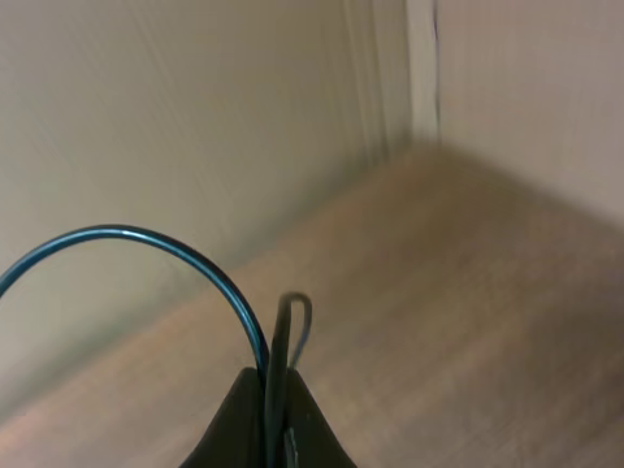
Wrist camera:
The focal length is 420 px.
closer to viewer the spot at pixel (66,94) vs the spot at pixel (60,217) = The spot at pixel (66,94)
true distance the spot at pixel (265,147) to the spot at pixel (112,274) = 6.5 in
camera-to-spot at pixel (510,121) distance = 13.6 in
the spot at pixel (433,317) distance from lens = 11.8 in
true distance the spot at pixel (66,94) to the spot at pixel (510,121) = 12.7 in
